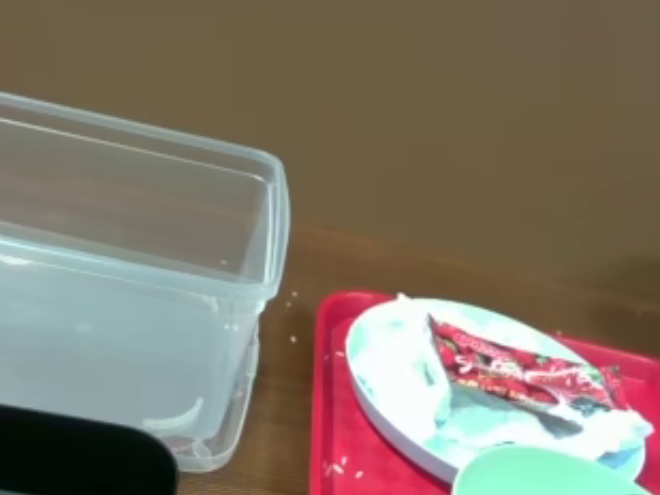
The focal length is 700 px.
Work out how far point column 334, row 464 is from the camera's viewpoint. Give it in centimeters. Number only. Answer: 35.8
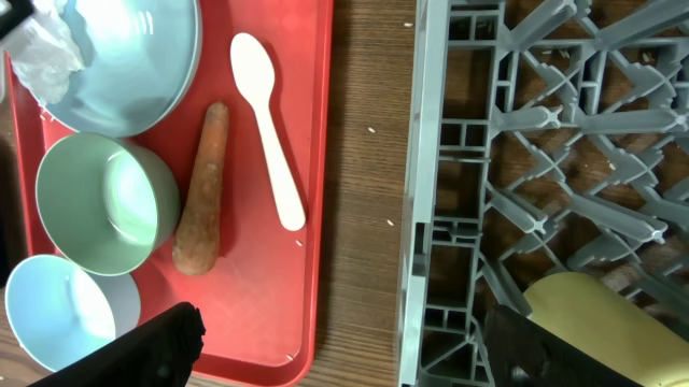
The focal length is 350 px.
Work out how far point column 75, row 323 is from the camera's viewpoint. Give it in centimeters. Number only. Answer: 36.4
